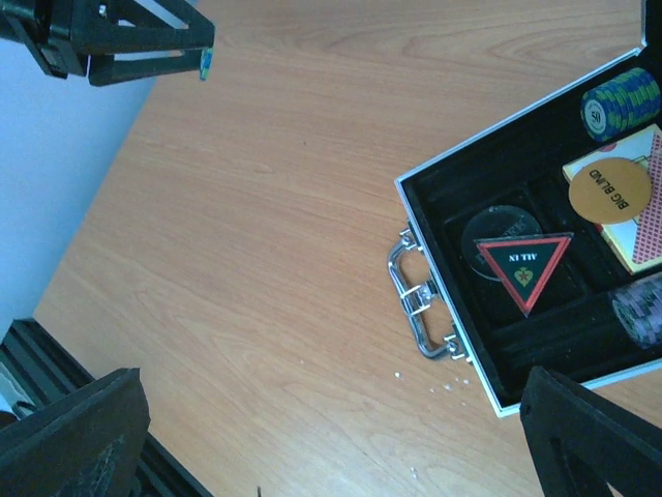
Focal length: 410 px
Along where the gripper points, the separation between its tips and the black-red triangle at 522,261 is 201 mm.
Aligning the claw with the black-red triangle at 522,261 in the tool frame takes 140 mm right and 69 mm down.
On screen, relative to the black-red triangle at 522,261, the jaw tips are lower.
